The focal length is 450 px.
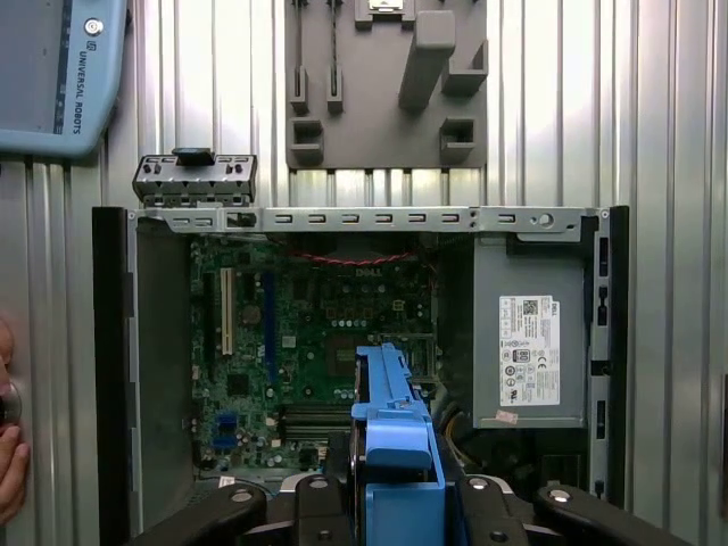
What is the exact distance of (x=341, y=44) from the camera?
457mm

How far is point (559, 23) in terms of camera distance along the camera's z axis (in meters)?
0.469

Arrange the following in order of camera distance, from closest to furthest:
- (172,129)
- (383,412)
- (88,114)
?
1. (383,412)
2. (88,114)
3. (172,129)

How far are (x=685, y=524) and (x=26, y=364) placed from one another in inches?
28.72

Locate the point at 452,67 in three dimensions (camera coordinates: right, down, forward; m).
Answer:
(0.083, -0.200, 0.423)

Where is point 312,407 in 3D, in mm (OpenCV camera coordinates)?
(-53, 131, 456)

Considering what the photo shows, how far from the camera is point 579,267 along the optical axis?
0.312 meters

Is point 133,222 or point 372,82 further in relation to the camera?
point 372,82

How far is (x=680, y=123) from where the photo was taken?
47.2cm

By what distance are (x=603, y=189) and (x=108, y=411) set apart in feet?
1.622

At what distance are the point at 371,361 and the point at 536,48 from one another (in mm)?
421

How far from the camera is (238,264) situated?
0.452 m

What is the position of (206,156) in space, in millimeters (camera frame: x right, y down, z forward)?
(-118, -92, 335)

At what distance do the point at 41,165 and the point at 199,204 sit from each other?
25.6 centimetres

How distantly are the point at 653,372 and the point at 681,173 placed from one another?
214 mm

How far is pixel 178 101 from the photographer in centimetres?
47.0

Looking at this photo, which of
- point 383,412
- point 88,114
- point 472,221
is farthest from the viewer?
point 88,114

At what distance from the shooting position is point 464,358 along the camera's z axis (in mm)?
343

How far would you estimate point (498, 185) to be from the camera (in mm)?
472

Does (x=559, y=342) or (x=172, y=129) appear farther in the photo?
(x=172, y=129)

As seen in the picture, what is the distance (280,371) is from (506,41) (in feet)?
1.360

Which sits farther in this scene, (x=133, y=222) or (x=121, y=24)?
(x=121, y=24)

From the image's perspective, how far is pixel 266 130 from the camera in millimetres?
470
